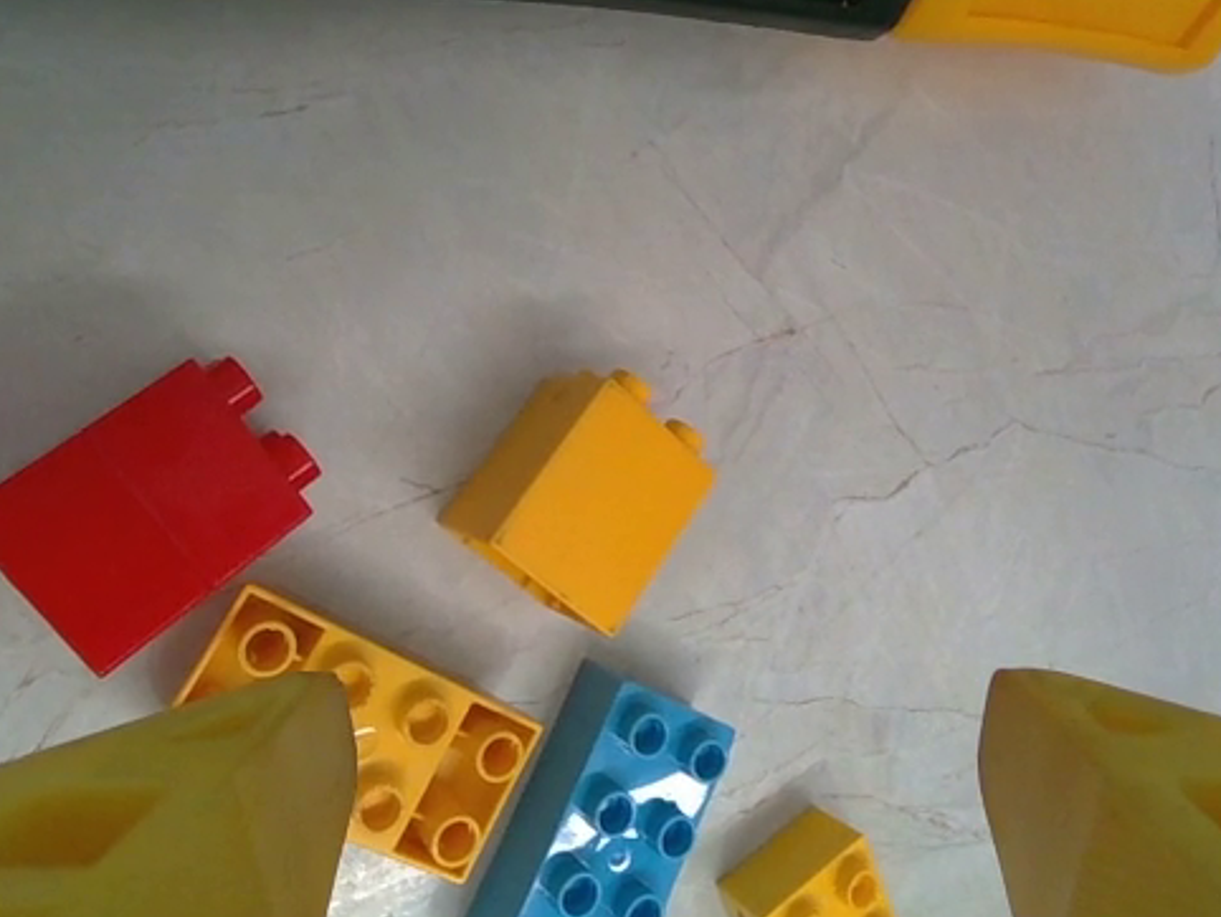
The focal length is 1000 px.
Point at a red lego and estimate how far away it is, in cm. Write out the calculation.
Location: (135, 512)
Edges: (86, 428), (213, 592)
Apparent size = √((213 - 86)² + (592 - 428)²) = 207 px
Actual size ≈ 3.1 cm
Depth = focal length × actual size / apparent size = 1000 × 3.1 / 207 = 15.0 cm
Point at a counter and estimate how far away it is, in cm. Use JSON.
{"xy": [1001, 373], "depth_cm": 28.3}
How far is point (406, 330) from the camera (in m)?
0.201
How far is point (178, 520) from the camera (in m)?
0.151
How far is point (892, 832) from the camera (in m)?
0.258
